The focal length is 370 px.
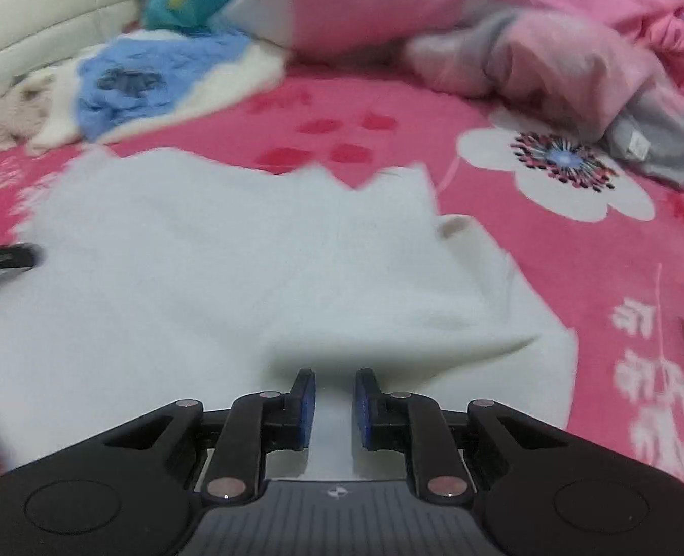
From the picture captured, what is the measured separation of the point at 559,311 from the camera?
205 millimetres

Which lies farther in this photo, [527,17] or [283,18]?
[283,18]

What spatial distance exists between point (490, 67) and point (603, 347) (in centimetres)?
34.2

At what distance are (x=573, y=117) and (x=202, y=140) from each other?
437 mm

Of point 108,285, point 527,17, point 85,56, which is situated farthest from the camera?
point 85,56

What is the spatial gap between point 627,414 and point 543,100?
1.186 feet

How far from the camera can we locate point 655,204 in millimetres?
312

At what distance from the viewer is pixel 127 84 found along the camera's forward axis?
0.434 metres

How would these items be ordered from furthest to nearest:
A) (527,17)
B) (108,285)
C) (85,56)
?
(85,56) > (527,17) > (108,285)

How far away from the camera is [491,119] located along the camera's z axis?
1.417 feet

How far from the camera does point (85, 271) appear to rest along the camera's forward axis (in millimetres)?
233

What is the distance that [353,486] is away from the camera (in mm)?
58

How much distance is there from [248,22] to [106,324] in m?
0.543

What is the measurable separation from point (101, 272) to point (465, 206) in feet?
0.938

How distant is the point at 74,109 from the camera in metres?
0.401

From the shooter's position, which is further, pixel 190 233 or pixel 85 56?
pixel 85 56

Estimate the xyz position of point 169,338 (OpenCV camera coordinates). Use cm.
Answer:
(-9.6, 3.3, 19.2)

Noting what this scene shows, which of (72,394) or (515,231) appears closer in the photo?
(72,394)

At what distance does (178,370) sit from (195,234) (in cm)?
11.1

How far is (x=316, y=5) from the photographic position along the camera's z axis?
17.60 inches

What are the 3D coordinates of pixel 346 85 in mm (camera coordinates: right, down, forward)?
(7, -301, 536)

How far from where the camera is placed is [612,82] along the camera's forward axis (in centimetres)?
30.5

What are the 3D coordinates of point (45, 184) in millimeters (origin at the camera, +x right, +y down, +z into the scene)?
(-361, -116, 344)
